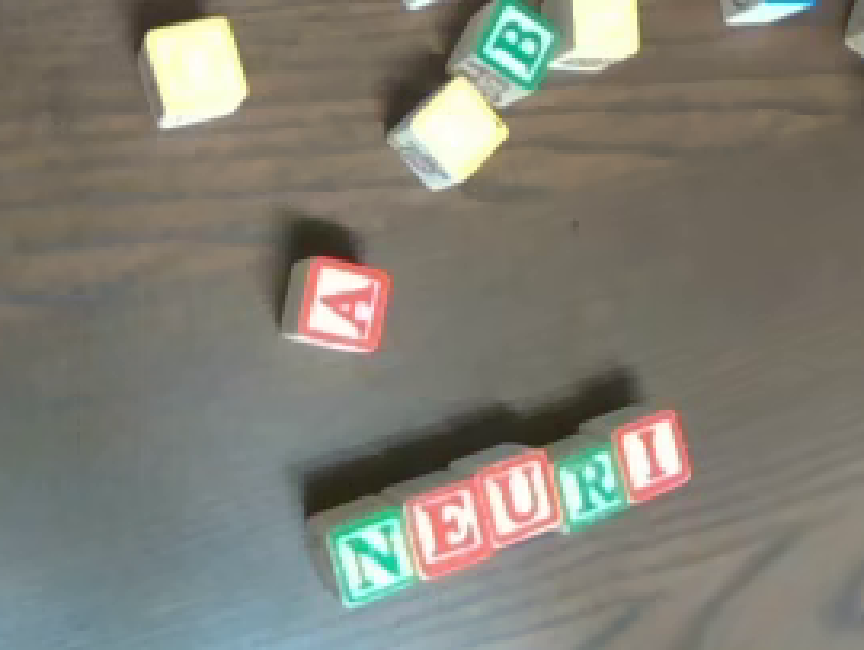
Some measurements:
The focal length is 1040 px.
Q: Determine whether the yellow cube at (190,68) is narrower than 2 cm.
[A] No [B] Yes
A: A
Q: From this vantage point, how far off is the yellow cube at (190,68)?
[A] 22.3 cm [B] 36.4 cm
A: B
